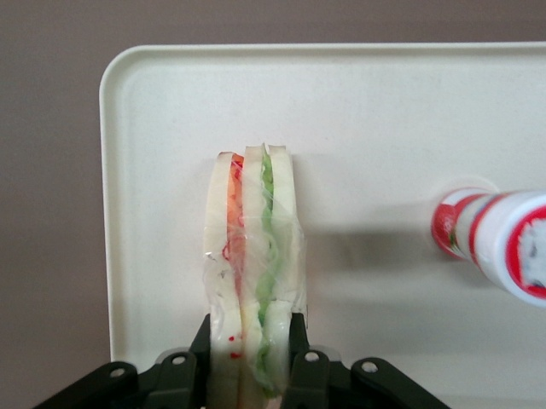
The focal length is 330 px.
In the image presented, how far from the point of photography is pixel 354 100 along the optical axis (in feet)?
0.751

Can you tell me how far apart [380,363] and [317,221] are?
14.4 centimetres

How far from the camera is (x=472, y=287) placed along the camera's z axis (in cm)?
23.7

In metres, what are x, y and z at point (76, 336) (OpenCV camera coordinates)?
(-0.159, 0.102, 0.262)

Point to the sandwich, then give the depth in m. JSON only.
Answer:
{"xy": [252, 247], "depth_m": 0.132}

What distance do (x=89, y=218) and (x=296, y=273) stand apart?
192 mm

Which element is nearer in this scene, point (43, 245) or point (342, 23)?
point (342, 23)

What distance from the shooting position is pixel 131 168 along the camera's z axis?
24.2 centimetres

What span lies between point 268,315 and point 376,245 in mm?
137

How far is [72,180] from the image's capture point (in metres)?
0.250

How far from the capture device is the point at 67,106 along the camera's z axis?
244 mm

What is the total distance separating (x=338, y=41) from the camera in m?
0.228

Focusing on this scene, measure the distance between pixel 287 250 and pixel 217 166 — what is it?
5.3 centimetres

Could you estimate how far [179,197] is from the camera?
0.795ft

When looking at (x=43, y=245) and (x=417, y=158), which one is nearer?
(x=417, y=158)

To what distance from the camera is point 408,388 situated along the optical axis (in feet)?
0.288

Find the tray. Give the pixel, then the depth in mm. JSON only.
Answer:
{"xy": [374, 136], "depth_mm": 231}

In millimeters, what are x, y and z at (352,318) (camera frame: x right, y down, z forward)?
(57, 81, 245)
